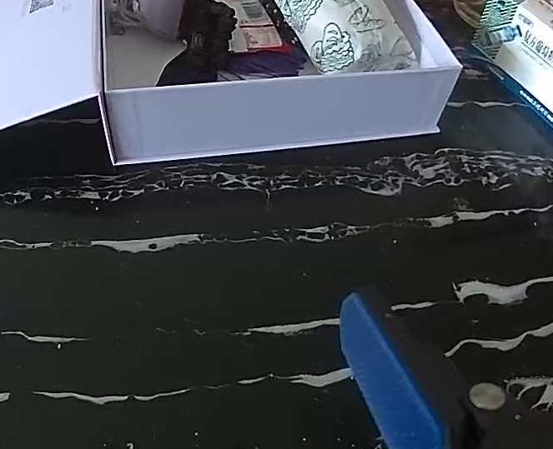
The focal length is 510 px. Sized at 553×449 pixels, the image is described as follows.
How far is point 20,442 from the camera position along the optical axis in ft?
0.682

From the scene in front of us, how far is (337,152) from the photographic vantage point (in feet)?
1.099

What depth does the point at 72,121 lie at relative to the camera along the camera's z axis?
0.315m

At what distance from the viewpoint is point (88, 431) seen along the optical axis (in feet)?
0.718

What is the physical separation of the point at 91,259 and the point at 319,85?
0.162 meters

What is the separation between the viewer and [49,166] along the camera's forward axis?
0.294 m

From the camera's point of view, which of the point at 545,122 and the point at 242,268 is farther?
the point at 545,122

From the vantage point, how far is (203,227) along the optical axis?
11.39 inches

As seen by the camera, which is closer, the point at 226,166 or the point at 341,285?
the point at 341,285

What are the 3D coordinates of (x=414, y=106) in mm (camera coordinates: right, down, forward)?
(94, -75, 327)

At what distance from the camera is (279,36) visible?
0.372 metres

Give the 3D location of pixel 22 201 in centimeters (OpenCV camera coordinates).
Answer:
(-15.0, -1.1, 27.8)

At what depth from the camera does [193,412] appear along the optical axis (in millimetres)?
233

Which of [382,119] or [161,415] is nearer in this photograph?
[161,415]

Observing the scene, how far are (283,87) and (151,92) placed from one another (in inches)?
2.93

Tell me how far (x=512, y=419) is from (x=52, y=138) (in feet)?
1.006

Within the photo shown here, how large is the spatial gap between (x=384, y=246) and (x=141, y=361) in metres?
0.151

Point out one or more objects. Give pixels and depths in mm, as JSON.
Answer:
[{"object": "black marble table", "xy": [180, 276], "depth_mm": 271}, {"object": "green-patterned packet", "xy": [334, 22], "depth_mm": 318}, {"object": "white box", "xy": [276, 117], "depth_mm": 302}, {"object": "medicine carton", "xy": [543, 63], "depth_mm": 362}]
